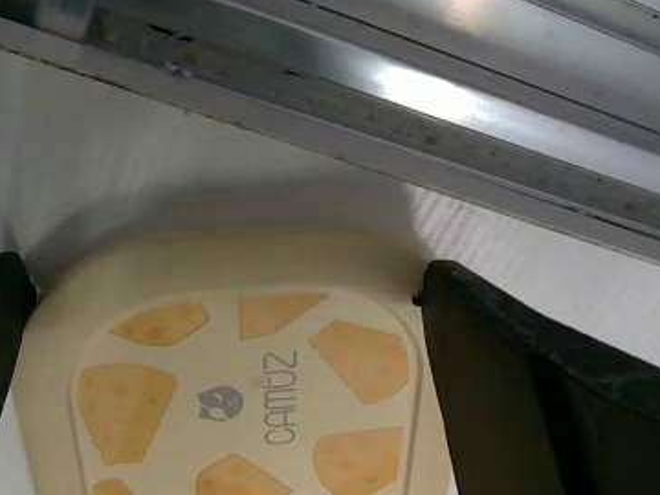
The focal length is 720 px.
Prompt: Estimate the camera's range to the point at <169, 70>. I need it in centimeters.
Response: 15 cm

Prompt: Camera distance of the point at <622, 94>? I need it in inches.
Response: 8 in

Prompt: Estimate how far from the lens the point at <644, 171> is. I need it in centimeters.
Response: 19 cm

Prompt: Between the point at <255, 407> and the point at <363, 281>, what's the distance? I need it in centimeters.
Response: 4 cm

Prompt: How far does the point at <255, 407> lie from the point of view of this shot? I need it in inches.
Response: 6 in

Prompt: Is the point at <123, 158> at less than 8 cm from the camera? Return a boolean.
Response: False

